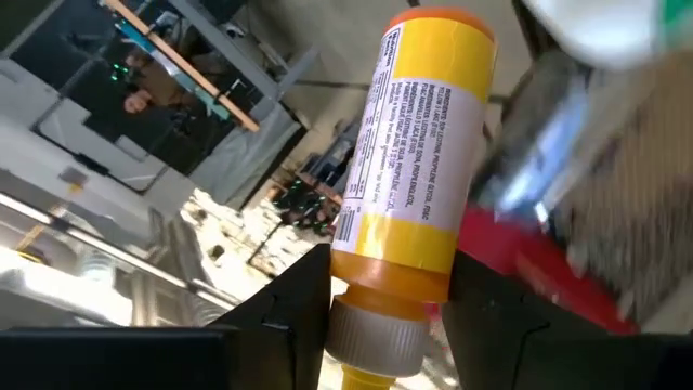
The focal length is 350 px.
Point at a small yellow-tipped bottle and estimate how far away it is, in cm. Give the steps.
Position in the image: (422, 122)
Opposite edges: (347, 187), (461, 211)
Span in the image = √((461 − 347)² + (211 − 187)²) = 116 px
Physical span ≈ 3.0 cm
Depth = focal length × physical span ÷ span in the image = 350 × 3.0 ÷ 116 = 9.1 cm
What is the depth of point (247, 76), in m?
2.70
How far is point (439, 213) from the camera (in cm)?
8.4
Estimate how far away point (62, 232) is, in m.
2.92
